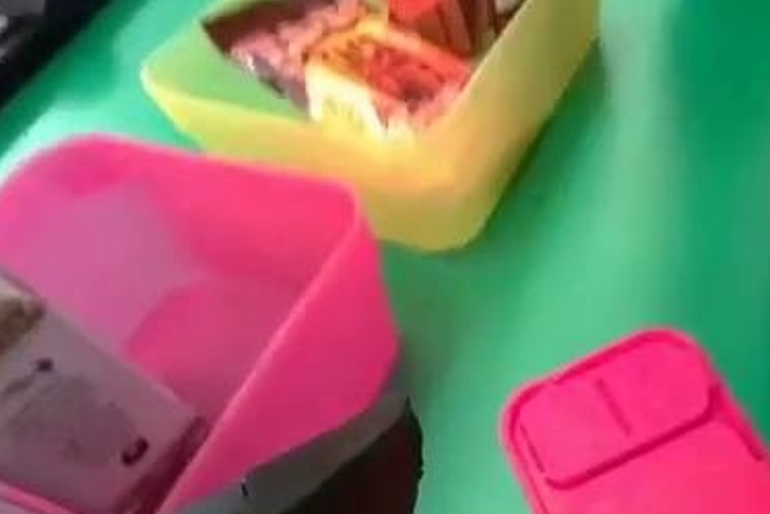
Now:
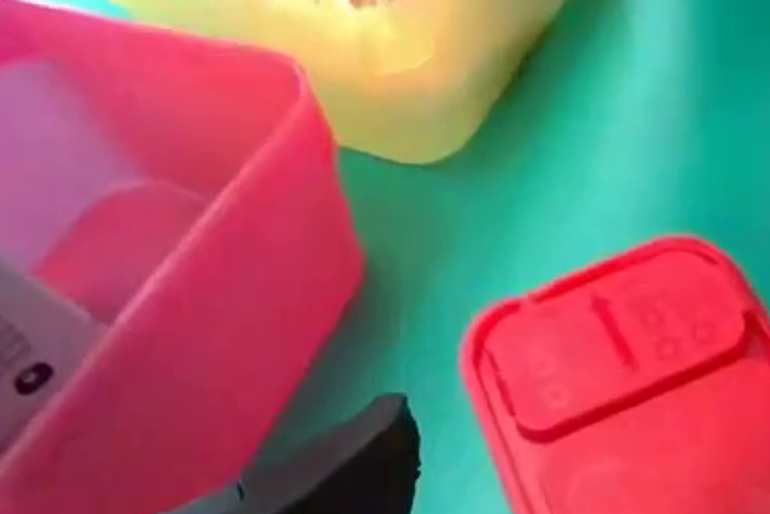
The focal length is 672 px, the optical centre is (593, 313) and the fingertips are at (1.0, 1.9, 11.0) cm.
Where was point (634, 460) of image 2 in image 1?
[630, 501]
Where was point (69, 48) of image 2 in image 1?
[160, 177]
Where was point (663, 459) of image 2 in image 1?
[650, 499]
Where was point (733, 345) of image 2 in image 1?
[700, 413]
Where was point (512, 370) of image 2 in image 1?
[539, 437]
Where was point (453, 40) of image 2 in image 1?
[468, 156]
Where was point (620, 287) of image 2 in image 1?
[616, 371]
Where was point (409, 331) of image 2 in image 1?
[439, 396]
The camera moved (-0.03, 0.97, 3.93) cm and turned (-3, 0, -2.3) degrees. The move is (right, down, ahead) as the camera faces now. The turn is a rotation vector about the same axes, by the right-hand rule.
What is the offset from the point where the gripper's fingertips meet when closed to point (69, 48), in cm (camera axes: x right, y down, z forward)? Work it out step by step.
In image 1: (160, 177)
Lens distortion: small
With the camera's turn undone = (160, 177) rotated by (3, 0, 2.3) degrees = (161, 122)
Parallax in x = 161 - 69 = 92 px
Pixels from centre = 161 - 593 = -432 px
Depth = (focal length * move right - pixels from centre * move ahead) / parallax = (672 * (-0.03) - (-432) * 3.93) / 92 = (-20.16 - (-1697.76)) / 92 = 1677.6 / 92 = 18.2 cm
Right of the camera ≈ -14.4 cm
Down from the camera ≈ -7.3 cm
From the fingertips = (right, down, depth) - fingertips = (-14.4, -7.3, 18.2) - (1.0, 1.9, 11.0) = (-15.4, -9.2, 7.2) cm
Between the fingers? no
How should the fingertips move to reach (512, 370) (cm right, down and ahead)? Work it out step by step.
In image 1: (539, 437)
Lens distortion: small
With the camera's turn undone = (539, 437) rotated by (3, 0, 2.3) degrees = (535, 399)
Parallax in y = 399 - 370 = 29 px
Pixels from centre = 399 - 313 = 86 px
Depth = (focal length * move down - pixels from centre * move ahead) / parallax = (672 * 0.97 - 86 * 3.93) / 29 = (651.84 - 337.98) / 29 = 313.86 / 29 = 10.8 cm
Right of the camera = (x - centre x) * depth / focal length = (512 - 593) * 10.8 / 672 = -1.3 cm
Down from the camera = (y - centre y) * depth / focal length = (370 - 313) * 10.8 / 672 = 0.9 cm
From the fingertips = (right, down, depth) - fingertips = (-1.3, 0.9, 10.8) - (1.0, 1.9, 11.0) = (-2.3, -1.0, -0.2) cm
Between the fingers? maybe
